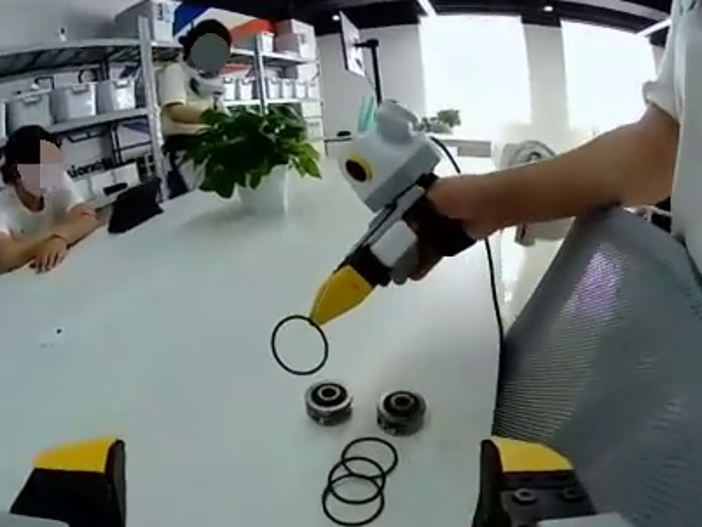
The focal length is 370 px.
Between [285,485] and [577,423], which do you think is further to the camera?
[285,485]

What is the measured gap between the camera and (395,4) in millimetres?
4852

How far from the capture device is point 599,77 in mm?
4247

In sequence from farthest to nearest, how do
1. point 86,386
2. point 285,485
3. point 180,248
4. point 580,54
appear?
point 580,54 > point 180,248 > point 86,386 > point 285,485

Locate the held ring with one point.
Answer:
[301, 346]

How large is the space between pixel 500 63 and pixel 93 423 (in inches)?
241.61

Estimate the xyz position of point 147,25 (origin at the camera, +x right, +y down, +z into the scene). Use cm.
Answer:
(-143.9, -179.2, 199.1)

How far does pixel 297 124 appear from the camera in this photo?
93.5 centimetres

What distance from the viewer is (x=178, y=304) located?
510mm

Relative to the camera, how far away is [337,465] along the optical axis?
25.4cm

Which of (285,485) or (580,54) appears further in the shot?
(580,54)

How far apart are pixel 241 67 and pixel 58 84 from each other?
7.184 ft

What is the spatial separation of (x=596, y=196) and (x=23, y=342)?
778 millimetres

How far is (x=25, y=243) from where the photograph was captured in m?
0.762

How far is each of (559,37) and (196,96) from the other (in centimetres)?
566.8

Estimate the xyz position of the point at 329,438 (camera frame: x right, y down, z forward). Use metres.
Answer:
(-0.016, 0.145, 0.281)

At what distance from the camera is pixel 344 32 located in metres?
1.878

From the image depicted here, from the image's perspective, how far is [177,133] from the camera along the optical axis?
1.445 m
